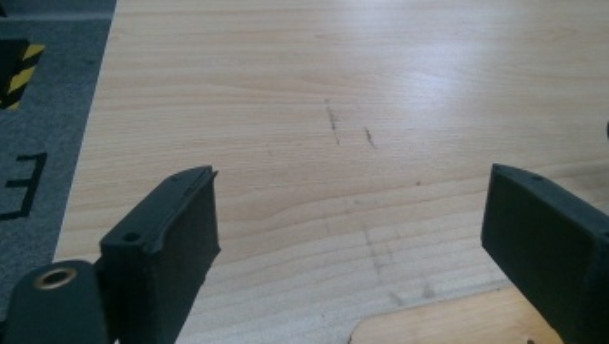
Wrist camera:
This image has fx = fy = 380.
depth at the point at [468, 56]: 0.307 m
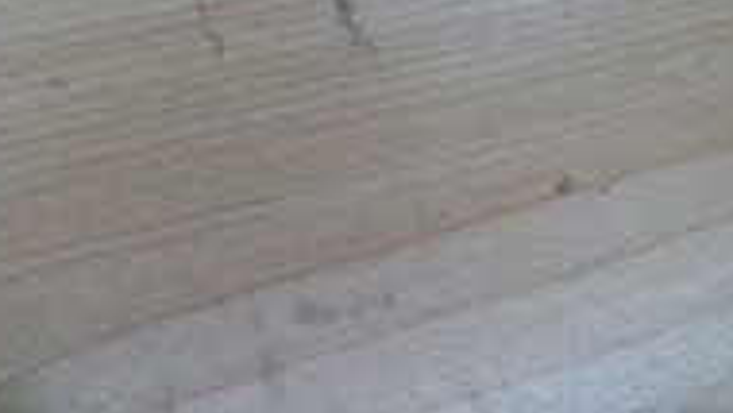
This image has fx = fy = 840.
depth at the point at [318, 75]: 0.128 m
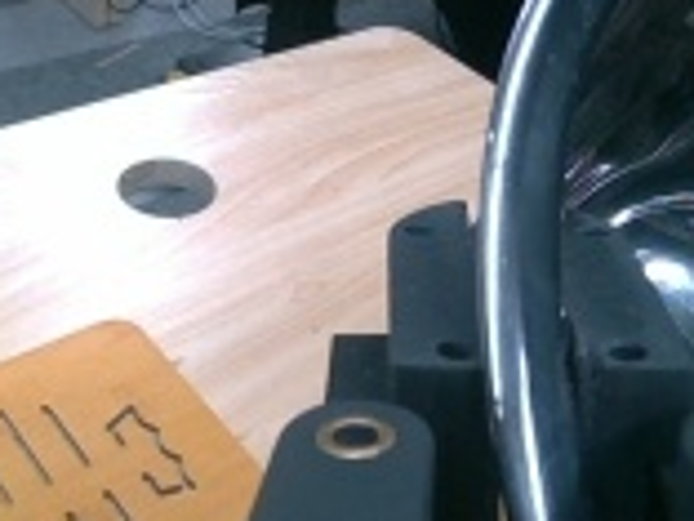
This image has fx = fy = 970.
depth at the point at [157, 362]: 0.404 m
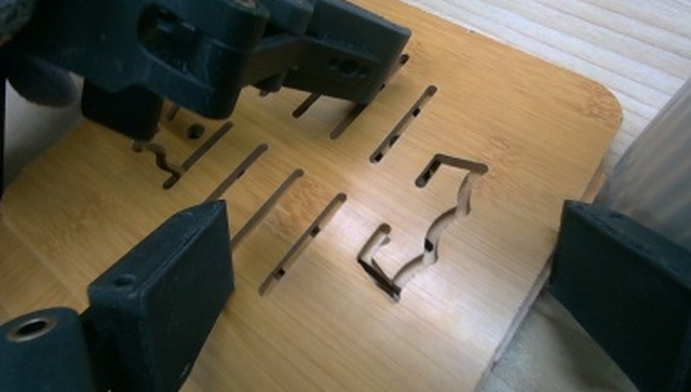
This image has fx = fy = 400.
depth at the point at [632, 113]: 0.128 m
